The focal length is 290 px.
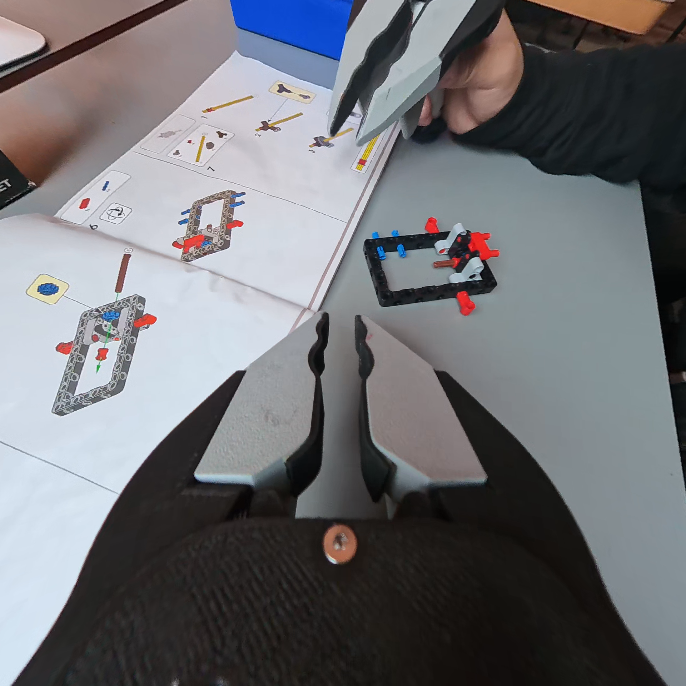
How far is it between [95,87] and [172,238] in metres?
0.211

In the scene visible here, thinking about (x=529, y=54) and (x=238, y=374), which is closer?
(x=238, y=374)

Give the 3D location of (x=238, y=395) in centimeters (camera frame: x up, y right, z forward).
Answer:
(-1.6, -3.1, 8.5)

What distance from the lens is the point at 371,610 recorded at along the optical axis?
4.3 centimetres

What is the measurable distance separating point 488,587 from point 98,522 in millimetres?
163

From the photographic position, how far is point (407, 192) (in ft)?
0.840

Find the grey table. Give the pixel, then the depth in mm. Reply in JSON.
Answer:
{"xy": [520, 371], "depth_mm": 191}

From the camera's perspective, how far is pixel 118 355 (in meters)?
0.159

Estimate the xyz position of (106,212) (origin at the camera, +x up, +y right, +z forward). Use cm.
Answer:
(9.1, -16.5, 20.1)

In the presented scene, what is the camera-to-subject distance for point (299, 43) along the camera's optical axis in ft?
1.120

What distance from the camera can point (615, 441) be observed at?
178 millimetres

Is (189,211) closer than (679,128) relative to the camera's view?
Yes

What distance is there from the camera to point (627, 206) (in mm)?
284

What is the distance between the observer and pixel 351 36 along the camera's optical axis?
7.28 inches

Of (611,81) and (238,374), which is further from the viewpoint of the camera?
(611,81)

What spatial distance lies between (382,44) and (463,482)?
25.8cm

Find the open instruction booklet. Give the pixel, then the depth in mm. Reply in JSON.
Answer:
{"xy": [222, 230], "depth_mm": 207}

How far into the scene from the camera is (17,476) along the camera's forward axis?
5.23 inches

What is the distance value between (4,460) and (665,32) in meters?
4.397

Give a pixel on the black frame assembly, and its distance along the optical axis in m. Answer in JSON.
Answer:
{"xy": [430, 268], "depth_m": 0.221}
